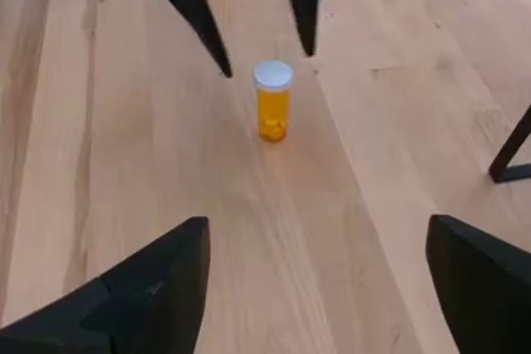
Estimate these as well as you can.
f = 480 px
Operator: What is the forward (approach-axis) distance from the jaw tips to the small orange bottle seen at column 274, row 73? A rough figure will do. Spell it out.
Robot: Twenty-three centimetres
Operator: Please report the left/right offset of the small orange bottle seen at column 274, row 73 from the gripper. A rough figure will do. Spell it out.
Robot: Left: one centimetre
